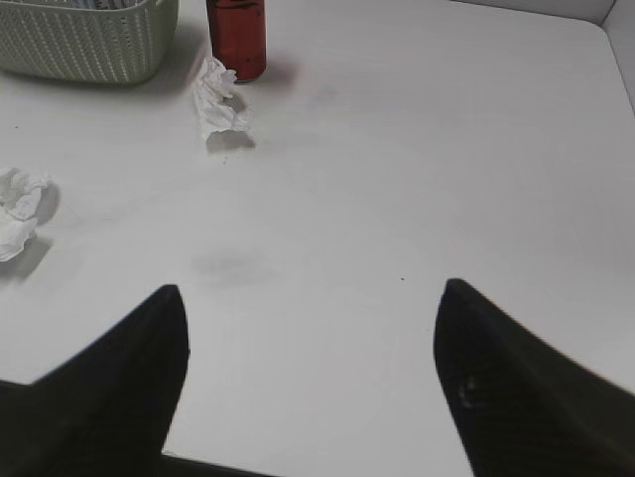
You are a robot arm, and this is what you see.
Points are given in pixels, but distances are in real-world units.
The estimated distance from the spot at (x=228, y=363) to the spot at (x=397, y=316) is 13 centimetres.
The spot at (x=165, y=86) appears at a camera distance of 50 centimetres.
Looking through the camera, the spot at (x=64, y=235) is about 39 centimetres away.
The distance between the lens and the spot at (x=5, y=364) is 33 centimetres.
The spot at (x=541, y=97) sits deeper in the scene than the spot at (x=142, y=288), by 16 centimetres.
